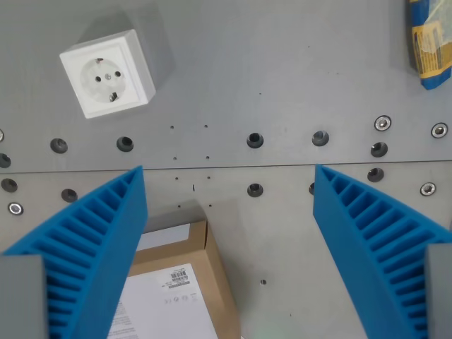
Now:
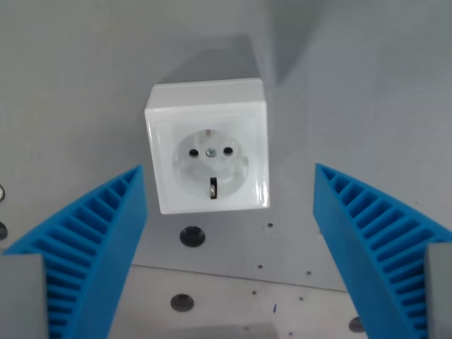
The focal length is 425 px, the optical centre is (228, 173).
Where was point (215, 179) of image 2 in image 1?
[115, 93]
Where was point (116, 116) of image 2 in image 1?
[56, 70]
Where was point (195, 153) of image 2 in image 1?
[99, 79]
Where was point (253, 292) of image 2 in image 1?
[176, 178]
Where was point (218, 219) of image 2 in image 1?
[137, 128]
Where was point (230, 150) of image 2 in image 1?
[118, 73]
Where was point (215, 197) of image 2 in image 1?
[112, 101]
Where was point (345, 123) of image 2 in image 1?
[195, 48]
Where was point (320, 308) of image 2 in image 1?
[224, 182]
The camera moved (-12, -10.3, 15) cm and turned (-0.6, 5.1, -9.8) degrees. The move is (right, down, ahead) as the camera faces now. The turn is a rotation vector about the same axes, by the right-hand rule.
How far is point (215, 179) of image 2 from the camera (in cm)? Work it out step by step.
Match in image 1: (115, 93)
Lens distortion: small
Without the rotation = (115, 93) rotated by (0.6, -5.1, 9.8) degrees = (90, 64)
Parallax in x = 90 - 215 = -125 px
Pixels from centre = 90 - 228 = -138 px
Depth = (focal length * move right - pixels from centre * move ahead) / parallax = (425 * (-12) - (-138) * 15) / (-125) = (-5100 - (-2070)) / (-125) = -3030 / (-125) = 24.2 cm
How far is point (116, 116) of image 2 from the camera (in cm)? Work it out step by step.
Match in image 1: (56, 70)
Lens distortion: small
Without the rotation = (56, 70) rotated by (0.6, -5.1, 9.8) degrees = (32, 29)
Parallax in y = 29 - 116 = -87 px
Pixels from centre = 29 - 173 = -144 px
Depth = (focal length * move down - pixels from centre * move ahead) / parallax = (425 * (-10.3) - (-144) * 15) / (-87) = (-4377.5 - (-2160)) / (-87) = -2217.5 / (-87) = 25.5 cm
